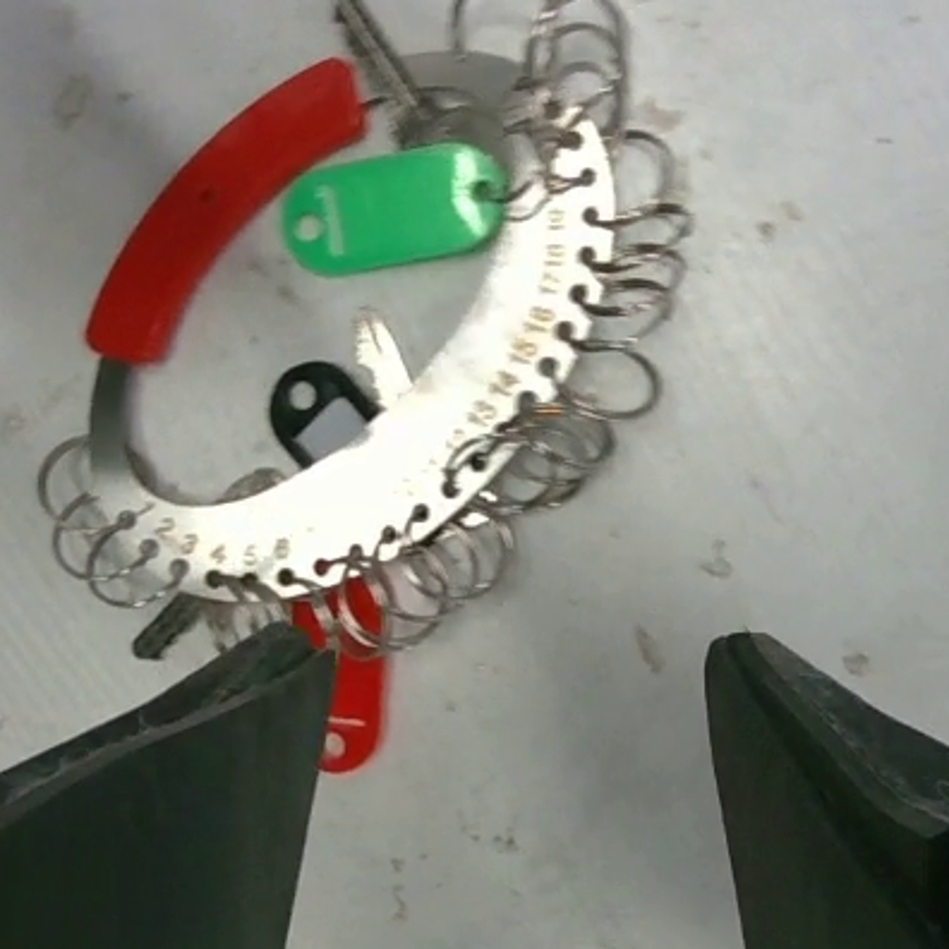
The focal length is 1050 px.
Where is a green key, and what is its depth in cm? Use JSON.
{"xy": [403, 207], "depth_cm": 21.9}
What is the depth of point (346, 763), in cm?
23.3
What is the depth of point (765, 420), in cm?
22.2
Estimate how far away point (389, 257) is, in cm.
22.2
